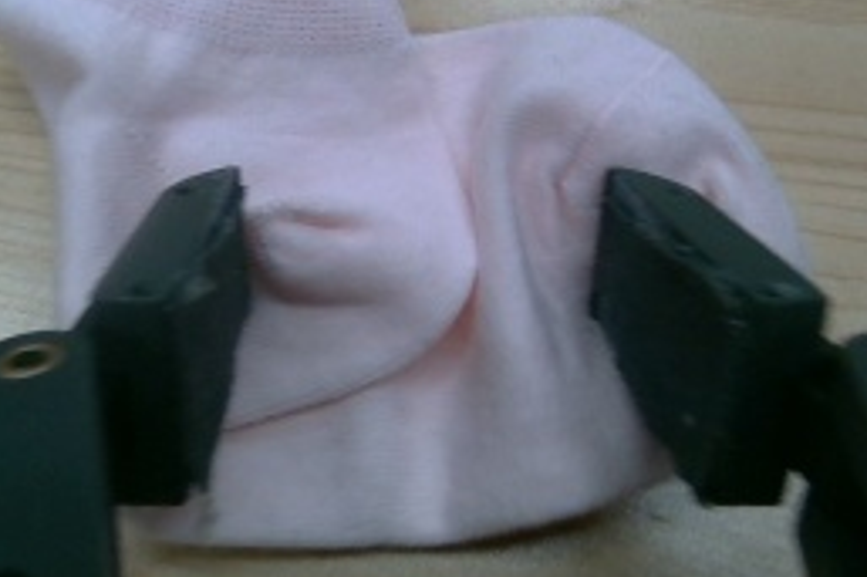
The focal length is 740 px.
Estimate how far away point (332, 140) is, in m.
0.103
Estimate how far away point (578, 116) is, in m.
0.096
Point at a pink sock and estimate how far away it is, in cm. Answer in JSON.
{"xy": [430, 423], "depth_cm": 8.6}
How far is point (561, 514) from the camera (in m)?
0.082
